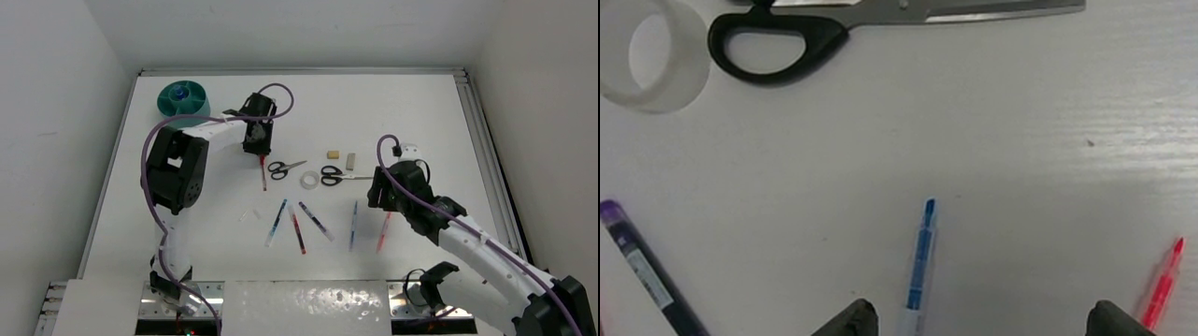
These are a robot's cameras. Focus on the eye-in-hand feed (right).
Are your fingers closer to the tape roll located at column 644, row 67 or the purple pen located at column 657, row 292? purple pen
